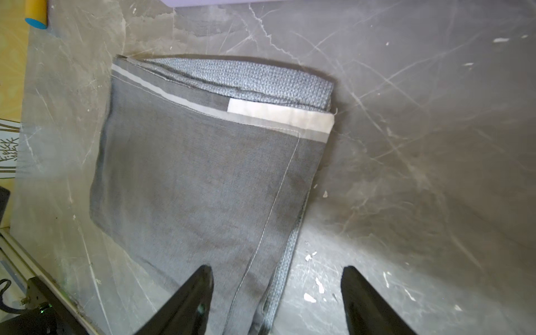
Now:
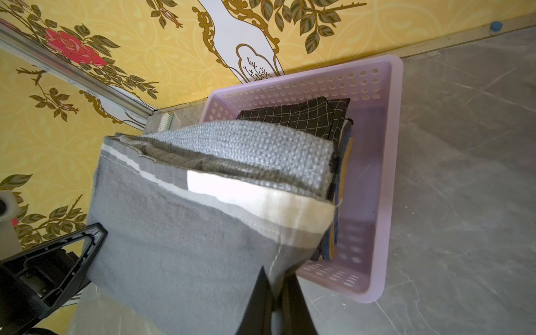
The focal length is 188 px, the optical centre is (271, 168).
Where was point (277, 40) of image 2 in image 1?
out of view
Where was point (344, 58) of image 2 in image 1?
out of view
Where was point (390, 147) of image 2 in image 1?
out of view
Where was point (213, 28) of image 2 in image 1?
out of view
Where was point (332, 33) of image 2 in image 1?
out of view
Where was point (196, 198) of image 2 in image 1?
moved
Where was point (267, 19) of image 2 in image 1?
out of view
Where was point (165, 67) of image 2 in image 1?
out of view
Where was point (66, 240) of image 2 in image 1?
moved
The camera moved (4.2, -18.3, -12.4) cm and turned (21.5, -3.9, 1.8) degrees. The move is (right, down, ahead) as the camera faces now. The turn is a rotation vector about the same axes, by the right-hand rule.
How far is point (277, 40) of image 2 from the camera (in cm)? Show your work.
Same point in image 1: out of view, so can't triangulate
Estimated depth: about 36.2 cm
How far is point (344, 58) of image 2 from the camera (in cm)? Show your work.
Same point in image 1: out of view, so can't triangulate
Estimated depth: about 36.9 cm
